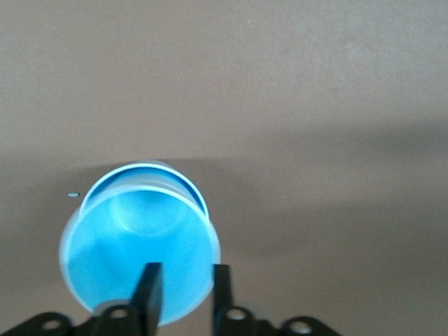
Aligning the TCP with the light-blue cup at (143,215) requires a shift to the left.
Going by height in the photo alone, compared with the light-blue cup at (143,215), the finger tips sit lower.
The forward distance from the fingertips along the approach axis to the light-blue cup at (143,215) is 12.5 centimetres.
